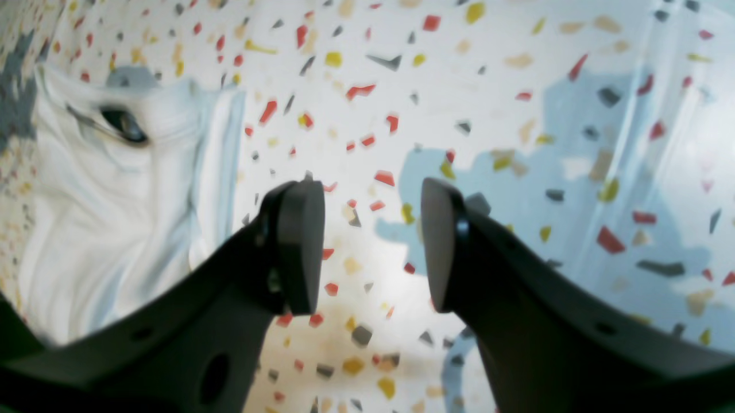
Compute the depth of the point at (251, 329) in camera coordinates.
roughly 8.0 cm
What's the camera's distance to the point at (712, 265)?
roughly 12.8 cm
Estimate the camera's range to the point at (244, 207).
roughly 21.8 cm
Quick one: depth of the point at (304, 193)?
roughly 9.1 cm
Next, the distance between the point at (534, 159) and the point at (304, 193).
roughly 12.1 cm
